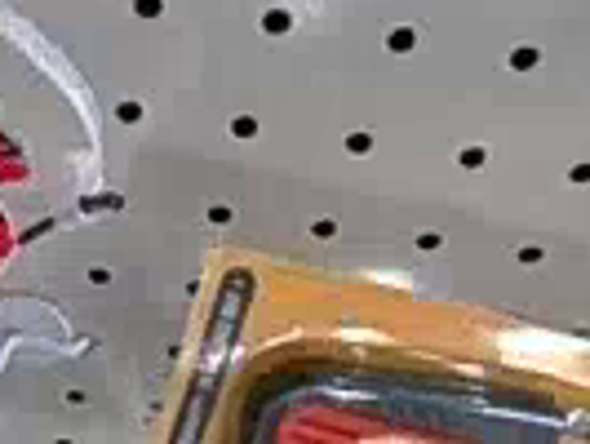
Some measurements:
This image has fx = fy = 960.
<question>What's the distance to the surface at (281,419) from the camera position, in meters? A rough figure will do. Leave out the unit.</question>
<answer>0.23</answer>
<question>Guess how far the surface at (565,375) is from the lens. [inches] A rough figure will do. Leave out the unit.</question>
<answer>10</answer>
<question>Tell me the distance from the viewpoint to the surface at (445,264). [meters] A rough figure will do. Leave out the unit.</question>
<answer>0.28</answer>
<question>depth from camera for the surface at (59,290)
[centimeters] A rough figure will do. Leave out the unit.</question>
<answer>28</answer>
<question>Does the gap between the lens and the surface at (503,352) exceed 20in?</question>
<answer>no</answer>
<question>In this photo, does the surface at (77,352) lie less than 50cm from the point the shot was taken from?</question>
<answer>yes</answer>
